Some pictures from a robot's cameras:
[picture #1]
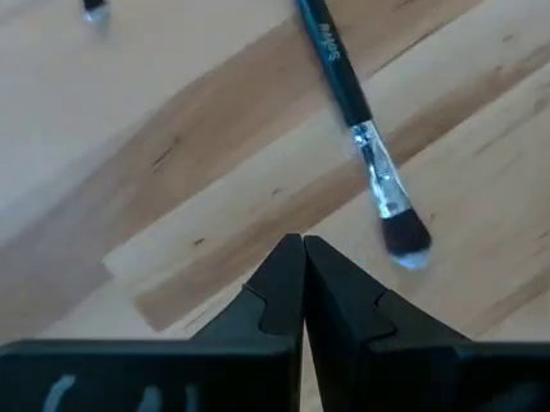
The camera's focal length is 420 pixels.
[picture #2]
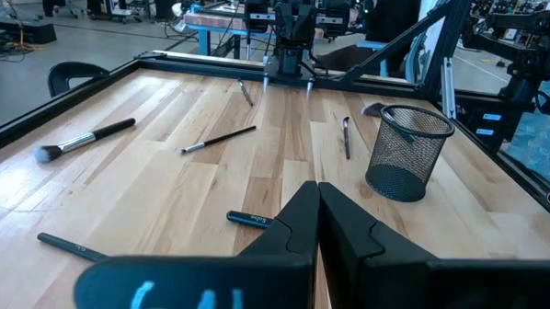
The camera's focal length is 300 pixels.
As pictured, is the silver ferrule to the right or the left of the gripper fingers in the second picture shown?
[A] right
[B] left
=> [B] left
